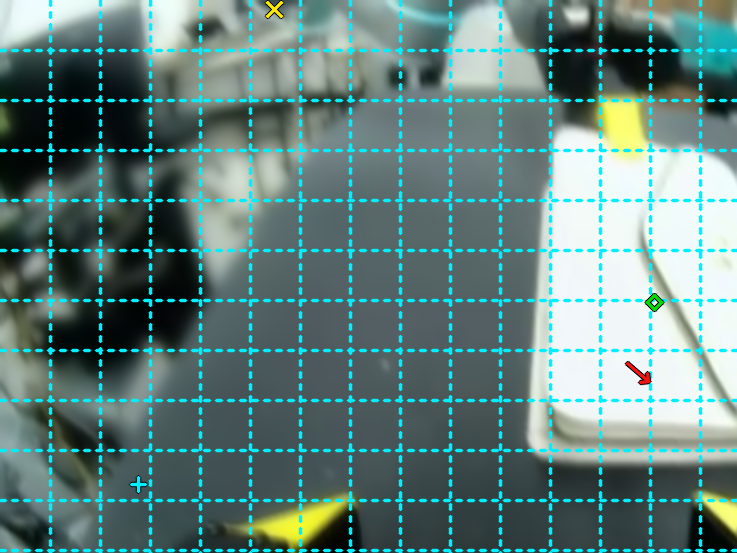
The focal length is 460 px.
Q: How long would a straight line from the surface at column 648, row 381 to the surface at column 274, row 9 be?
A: 3337 millimetres
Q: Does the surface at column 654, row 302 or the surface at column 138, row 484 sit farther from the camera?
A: the surface at column 138, row 484
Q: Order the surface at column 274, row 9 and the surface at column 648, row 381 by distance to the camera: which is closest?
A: the surface at column 648, row 381
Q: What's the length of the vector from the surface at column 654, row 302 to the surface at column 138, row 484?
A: 285 millimetres
